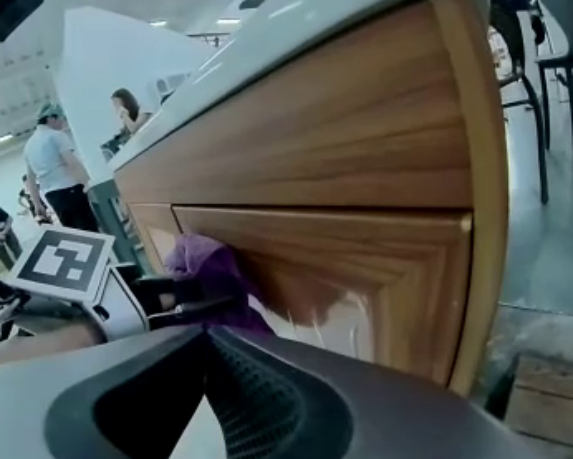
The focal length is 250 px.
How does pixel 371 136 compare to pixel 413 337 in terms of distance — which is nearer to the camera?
pixel 371 136

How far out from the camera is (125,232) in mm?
1048

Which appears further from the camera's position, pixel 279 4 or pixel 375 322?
pixel 375 322

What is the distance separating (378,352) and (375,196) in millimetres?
99

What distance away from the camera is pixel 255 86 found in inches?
4.61

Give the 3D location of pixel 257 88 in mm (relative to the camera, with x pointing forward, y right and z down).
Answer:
(117, -12, -72)

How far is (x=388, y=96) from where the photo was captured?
85mm

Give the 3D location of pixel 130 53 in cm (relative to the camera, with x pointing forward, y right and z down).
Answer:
(265.5, -215.2, -263.0)

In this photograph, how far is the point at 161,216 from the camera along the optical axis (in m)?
0.314

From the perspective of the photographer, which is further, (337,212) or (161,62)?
(161,62)

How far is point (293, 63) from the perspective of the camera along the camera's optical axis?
0.322ft

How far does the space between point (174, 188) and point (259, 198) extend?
0.129 m

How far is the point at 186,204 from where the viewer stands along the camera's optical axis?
0.800ft

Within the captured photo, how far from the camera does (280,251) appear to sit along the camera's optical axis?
169 millimetres

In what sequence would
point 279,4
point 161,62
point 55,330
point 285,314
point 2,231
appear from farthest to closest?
1. point 161,62
2. point 2,231
3. point 285,314
4. point 55,330
5. point 279,4

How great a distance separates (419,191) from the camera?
0.096 meters

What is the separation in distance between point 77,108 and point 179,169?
3.414 m

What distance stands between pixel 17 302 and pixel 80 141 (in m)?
3.373

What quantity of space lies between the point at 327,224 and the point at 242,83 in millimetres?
84

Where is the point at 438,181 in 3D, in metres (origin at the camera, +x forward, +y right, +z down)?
(0.089, 0.056, -0.016)

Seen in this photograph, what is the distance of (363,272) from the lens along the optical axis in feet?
0.430

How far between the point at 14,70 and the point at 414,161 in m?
4.254

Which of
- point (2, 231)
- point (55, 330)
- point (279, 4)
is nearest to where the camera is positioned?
point (279, 4)
